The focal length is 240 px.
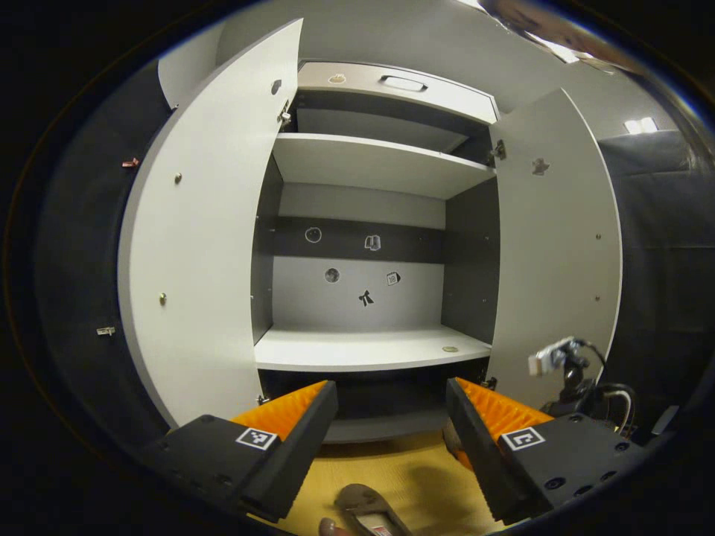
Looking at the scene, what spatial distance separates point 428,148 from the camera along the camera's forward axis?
2.231 ft

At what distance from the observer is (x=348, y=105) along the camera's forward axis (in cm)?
48.0

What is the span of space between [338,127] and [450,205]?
17.80 inches

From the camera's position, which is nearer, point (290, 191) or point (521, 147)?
point (521, 147)

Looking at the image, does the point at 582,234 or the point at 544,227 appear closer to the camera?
the point at 582,234

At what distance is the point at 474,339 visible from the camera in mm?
518

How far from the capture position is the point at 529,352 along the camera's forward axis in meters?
0.33

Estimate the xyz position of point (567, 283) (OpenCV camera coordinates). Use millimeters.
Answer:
(328, 26, 266)

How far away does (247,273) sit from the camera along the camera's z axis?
1.156 feet

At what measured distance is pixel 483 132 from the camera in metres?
0.49

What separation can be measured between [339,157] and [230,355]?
0.49 metres

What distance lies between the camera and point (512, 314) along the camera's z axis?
0.39 metres

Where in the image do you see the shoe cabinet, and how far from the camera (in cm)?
[371,350], 46.9 cm

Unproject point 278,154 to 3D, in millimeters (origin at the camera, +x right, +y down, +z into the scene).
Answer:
(-193, -294, 473)

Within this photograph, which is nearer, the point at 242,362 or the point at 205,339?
the point at 205,339

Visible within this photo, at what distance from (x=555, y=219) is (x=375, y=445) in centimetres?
71.1

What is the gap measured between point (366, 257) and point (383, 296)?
140 mm

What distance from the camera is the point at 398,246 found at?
0.71 metres
